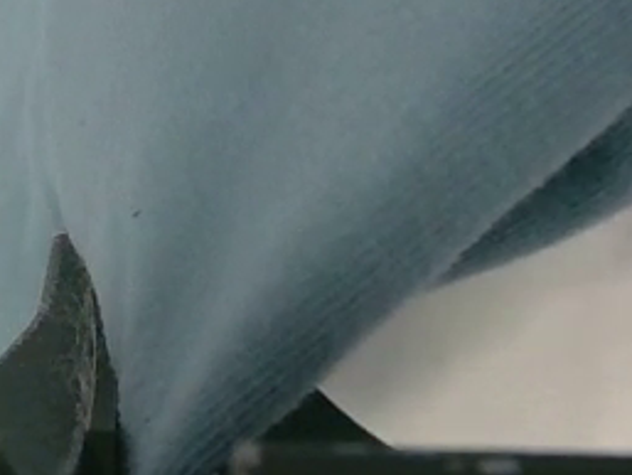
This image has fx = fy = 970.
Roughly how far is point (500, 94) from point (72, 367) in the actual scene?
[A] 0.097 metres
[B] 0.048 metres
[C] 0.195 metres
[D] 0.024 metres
[B] 0.048 metres
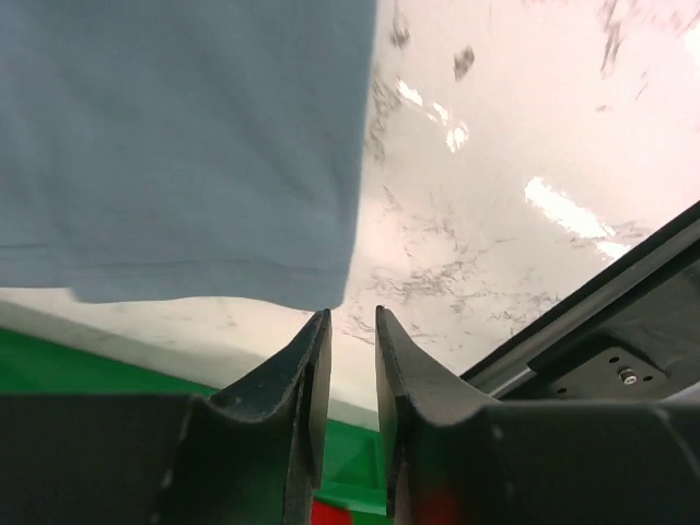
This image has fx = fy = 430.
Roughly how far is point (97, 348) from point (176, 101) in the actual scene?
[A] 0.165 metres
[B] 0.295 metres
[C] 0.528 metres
[A] 0.165 metres
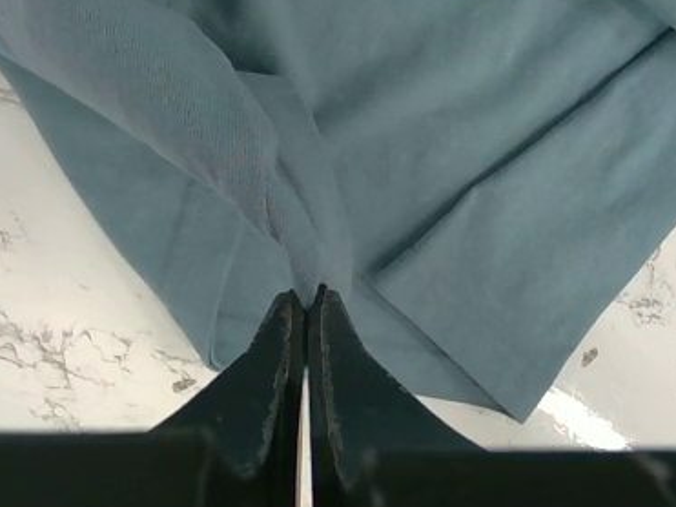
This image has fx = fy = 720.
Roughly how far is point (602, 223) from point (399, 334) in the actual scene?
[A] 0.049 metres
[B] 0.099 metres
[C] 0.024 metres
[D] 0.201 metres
[B] 0.099 metres
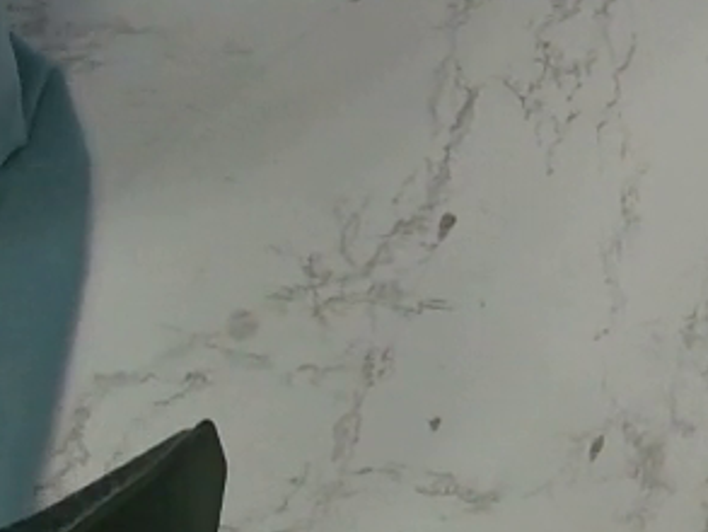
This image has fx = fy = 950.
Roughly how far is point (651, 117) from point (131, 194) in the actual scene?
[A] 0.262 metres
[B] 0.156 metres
[A] 0.262 metres
